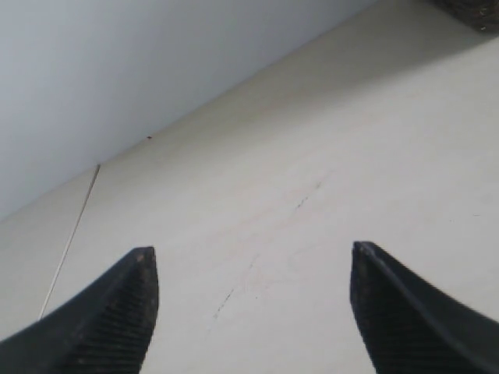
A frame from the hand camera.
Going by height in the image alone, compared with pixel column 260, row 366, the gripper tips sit higher.
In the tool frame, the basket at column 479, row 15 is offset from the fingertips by 24.6cm right, 8.2cm up and 34.6cm forward.
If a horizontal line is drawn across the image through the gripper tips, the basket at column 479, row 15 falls above it.
